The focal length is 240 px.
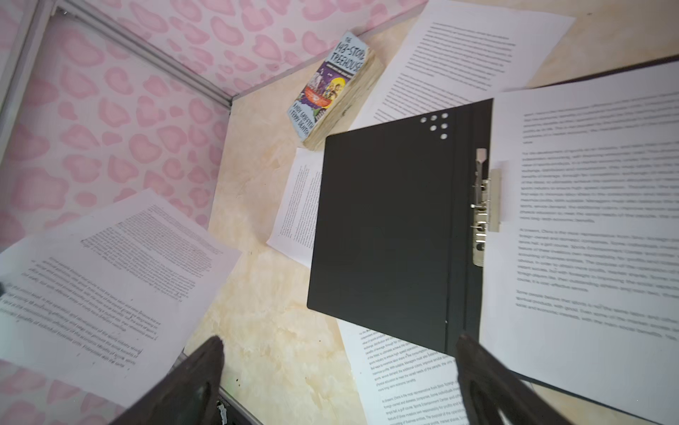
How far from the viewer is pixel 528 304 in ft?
0.830

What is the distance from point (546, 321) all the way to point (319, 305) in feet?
0.990

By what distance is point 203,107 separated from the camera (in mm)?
759

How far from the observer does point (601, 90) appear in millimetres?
250

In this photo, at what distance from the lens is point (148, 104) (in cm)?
64.7

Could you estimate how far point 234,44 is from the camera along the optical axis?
22.72 inches

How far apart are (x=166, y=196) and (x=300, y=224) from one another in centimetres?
47.7

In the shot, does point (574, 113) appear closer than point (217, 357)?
No

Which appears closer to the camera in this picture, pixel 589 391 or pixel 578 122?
pixel 589 391

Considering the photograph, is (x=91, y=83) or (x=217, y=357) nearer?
(x=217, y=357)

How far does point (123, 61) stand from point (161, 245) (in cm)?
58.5

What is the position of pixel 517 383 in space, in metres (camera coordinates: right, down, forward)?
(0.052, 0.046, 0.068)

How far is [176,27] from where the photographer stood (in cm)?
55.4

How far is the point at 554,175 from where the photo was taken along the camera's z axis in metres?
0.260

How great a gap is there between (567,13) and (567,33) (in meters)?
0.025

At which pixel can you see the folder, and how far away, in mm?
(386, 227), 366 mm

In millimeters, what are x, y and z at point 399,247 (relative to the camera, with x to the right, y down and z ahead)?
(91, 47, 348)

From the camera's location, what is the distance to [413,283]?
32.7cm
